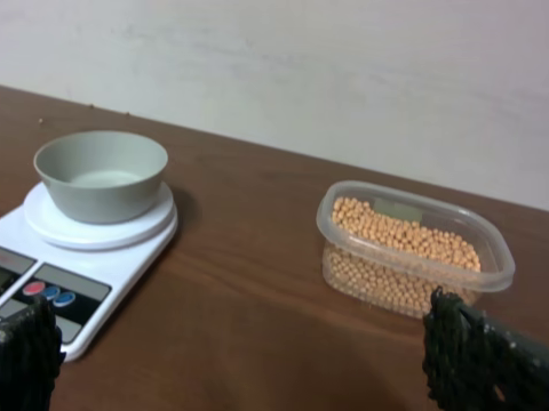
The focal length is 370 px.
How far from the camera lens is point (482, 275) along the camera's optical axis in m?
0.295

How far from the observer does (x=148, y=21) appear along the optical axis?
572 mm

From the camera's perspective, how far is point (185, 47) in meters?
0.581

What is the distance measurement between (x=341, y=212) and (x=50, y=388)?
0.950ft

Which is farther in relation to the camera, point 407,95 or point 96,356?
point 407,95

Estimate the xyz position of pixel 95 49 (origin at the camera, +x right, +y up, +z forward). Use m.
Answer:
(-0.311, 0.272, 0.612)

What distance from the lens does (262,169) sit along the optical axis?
54.2 centimetres

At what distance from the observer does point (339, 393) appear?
0.262 m

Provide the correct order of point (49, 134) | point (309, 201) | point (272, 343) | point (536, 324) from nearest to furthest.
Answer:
point (272, 343) < point (536, 324) < point (309, 201) < point (49, 134)

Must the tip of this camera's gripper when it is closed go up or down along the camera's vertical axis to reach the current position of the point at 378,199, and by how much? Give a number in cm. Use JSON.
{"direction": "up", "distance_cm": 4.1}

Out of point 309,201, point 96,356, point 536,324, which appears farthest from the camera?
point 309,201

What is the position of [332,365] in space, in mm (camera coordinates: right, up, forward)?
(42, -119, 279)

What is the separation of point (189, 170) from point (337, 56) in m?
0.272

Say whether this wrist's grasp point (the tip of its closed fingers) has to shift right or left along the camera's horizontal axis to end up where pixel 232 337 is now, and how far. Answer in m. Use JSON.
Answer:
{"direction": "left", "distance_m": 0.022}

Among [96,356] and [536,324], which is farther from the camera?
[536,324]

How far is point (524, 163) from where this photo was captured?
0.575 m

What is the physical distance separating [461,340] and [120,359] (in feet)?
0.787

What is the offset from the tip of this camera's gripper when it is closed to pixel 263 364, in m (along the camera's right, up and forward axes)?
(0.002, -0.081, 0.175)

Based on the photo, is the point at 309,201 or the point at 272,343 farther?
the point at 309,201

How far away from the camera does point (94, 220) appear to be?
307 mm

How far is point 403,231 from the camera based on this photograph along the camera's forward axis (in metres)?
0.370

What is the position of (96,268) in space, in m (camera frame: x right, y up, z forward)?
(-0.146, -0.052, 0.290)

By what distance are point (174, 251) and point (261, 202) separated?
0.463ft

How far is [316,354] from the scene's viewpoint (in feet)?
0.934

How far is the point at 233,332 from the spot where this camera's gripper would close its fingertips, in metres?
0.206

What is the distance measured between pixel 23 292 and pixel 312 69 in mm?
474

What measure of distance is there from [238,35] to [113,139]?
0.945 feet
